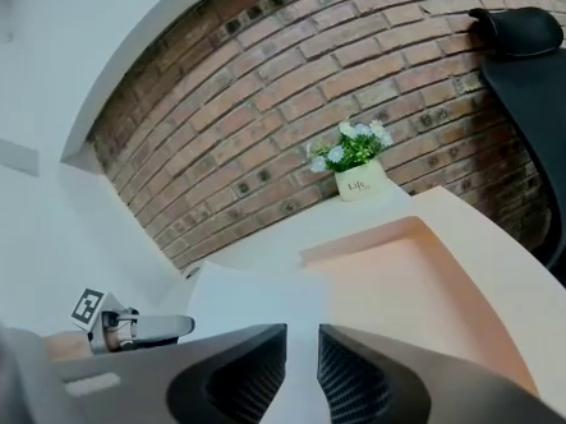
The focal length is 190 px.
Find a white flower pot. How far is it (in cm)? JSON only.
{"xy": [364, 180], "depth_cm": 42.5}
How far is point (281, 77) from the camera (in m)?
0.416
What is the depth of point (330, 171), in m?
0.527
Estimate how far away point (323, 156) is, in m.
0.418
